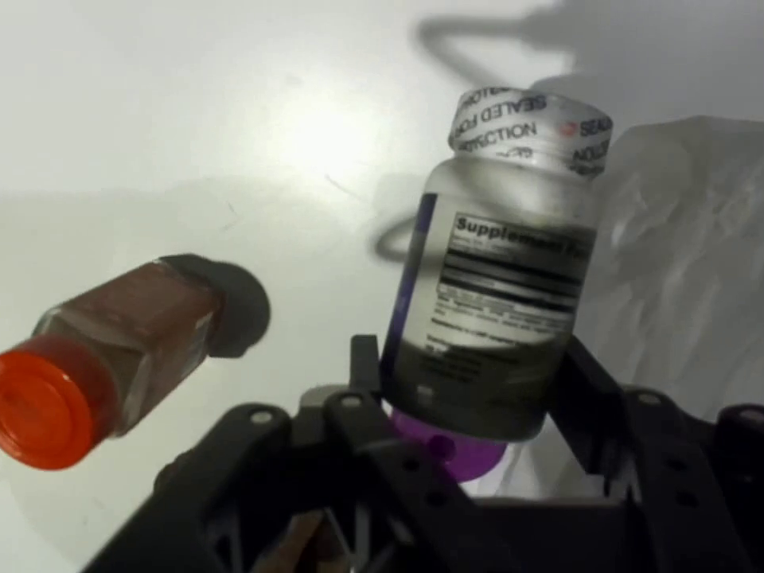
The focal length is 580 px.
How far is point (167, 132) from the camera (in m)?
0.266
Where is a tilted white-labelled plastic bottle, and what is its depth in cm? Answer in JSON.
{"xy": [498, 271], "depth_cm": 13.6}
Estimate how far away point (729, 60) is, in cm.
21.6
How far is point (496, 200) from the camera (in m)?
0.137
